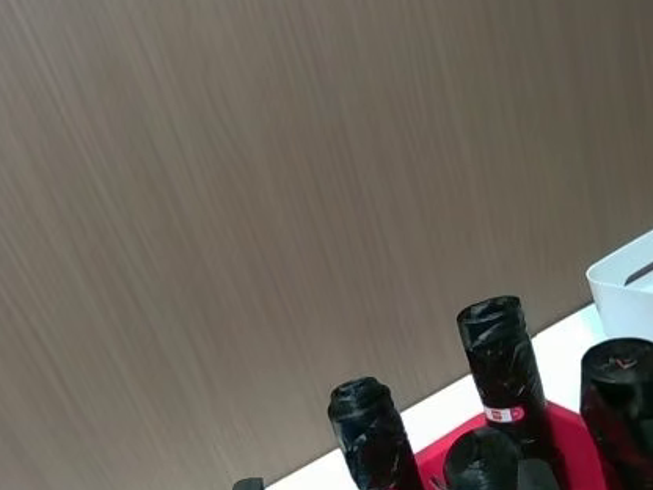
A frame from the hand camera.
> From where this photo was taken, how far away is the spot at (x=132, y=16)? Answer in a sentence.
Relative to the camera, the spot at (x=132, y=16) sits at a depth of 50.1 cm.
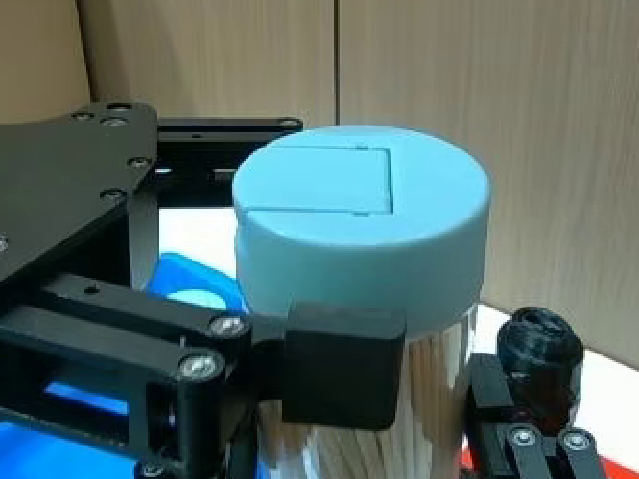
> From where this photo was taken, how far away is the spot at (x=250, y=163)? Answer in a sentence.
Relative to the camera, the spot at (x=250, y=163) sits at a depth of 13.8 cm.
